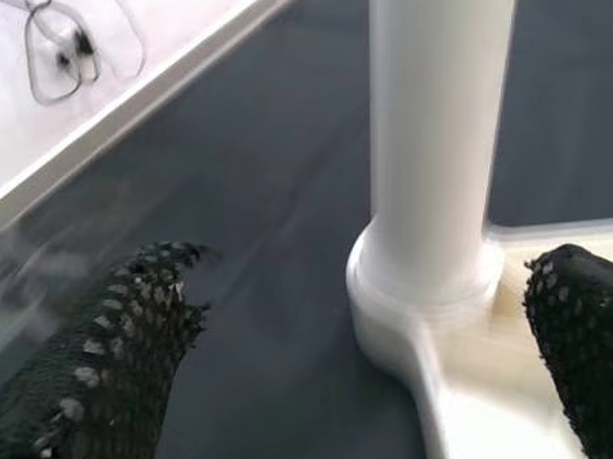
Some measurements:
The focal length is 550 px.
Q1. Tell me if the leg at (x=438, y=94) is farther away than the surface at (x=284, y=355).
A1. No

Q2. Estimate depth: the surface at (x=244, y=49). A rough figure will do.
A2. About 45 centimetres

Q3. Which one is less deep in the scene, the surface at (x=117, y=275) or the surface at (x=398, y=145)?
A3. The surface at (x=117, y=275)

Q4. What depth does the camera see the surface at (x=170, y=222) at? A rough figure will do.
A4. About 31 centimetres

